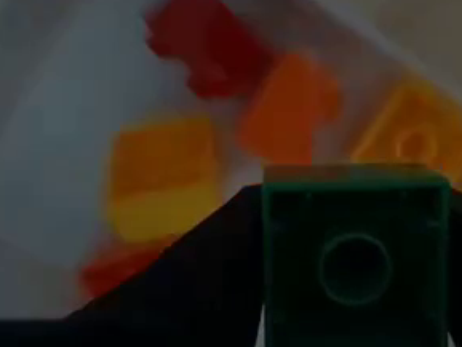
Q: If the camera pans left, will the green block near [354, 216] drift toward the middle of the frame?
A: no
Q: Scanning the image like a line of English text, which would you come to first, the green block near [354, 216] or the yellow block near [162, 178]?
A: the yellow block
